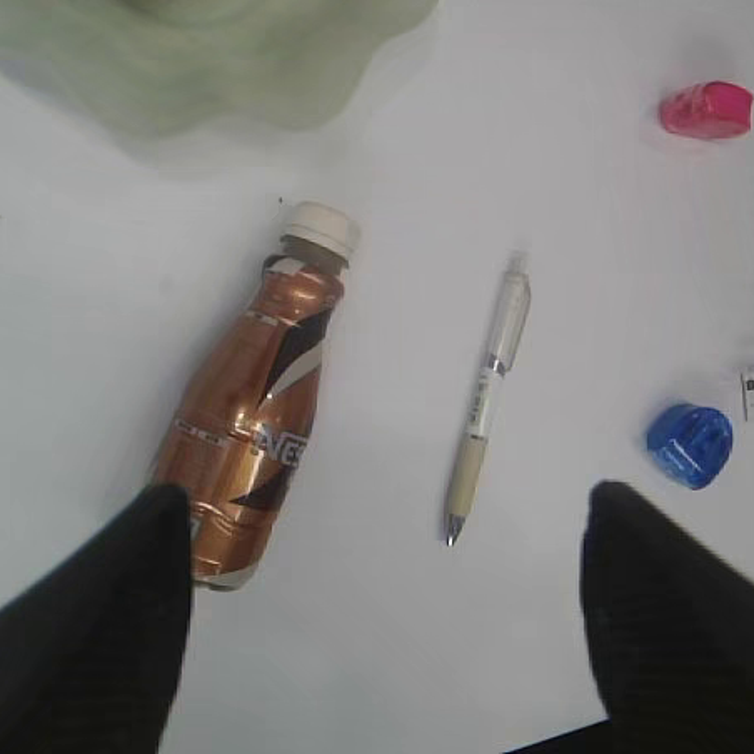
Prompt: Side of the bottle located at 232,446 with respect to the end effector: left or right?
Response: Left.

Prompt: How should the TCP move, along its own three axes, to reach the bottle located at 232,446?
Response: Left 59 mm, then down 89 mm, then forward 186 mm.

